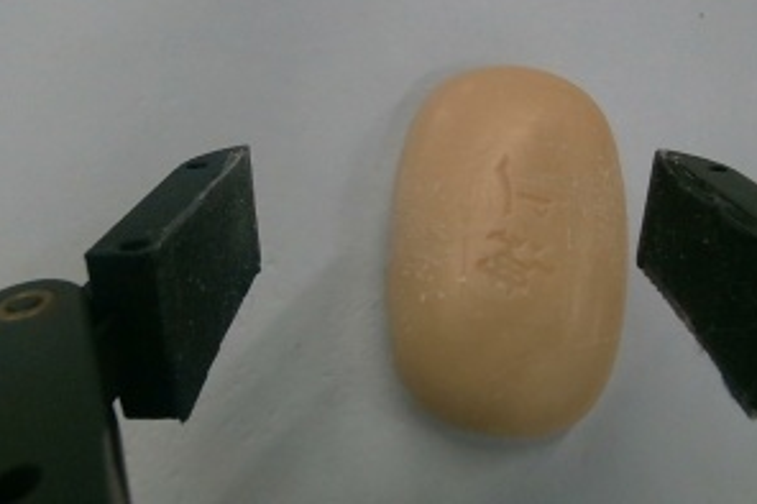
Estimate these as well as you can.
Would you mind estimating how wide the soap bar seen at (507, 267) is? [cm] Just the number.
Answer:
5.6
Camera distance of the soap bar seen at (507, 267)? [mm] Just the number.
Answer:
126
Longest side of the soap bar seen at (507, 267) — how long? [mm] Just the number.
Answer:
90
